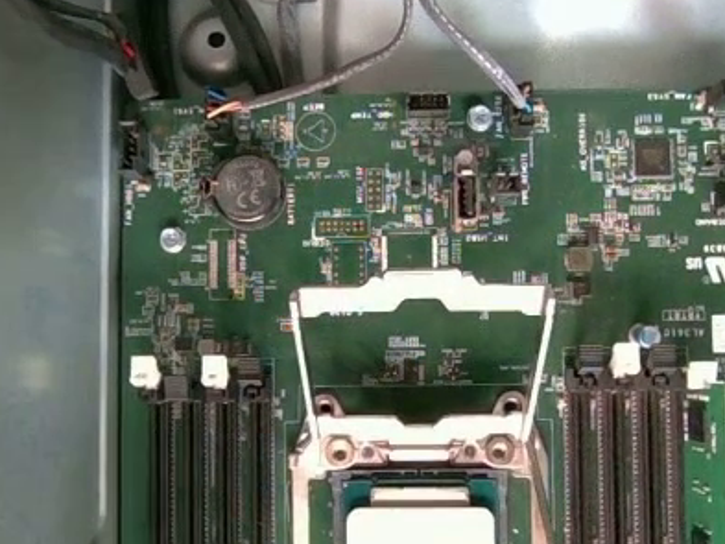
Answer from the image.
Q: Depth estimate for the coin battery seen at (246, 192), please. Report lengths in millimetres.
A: Close to 221 mm.
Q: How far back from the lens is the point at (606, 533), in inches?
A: Roughly 8.1 in from the viewpoint.
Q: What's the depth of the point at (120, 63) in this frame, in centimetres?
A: Roughly 20.5 cm.
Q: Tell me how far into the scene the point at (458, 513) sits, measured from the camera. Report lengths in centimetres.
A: I'd say 20.4 cm.
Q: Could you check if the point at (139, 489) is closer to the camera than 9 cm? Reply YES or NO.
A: NO.
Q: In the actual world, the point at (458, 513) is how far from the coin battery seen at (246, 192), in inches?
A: That's roughly 4.4 in.
